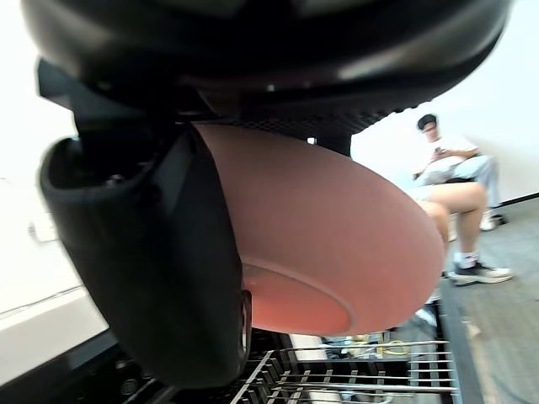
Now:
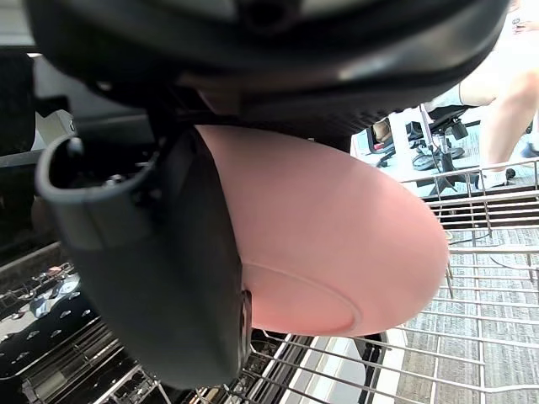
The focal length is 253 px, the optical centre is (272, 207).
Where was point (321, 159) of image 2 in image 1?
moved
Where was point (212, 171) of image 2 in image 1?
on the gripper
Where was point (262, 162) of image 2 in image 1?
moved
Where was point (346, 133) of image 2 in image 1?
on the gripper
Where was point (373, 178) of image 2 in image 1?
moved
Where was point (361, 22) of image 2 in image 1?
on the gripper
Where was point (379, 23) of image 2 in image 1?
on the gripper
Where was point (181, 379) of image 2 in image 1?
on the gripper
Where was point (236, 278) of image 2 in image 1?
on the gripper
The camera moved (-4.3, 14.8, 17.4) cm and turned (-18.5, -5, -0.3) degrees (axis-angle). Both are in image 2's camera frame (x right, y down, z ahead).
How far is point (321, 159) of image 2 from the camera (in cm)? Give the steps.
Match in image 1: it moved, so can't triangulate
Estimated depth ≈ 8.2 cm
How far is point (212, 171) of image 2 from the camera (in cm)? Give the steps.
Match in image 1: it moves with the camera, so can't triangulate
Estimated depth ≈ 7.0 cm
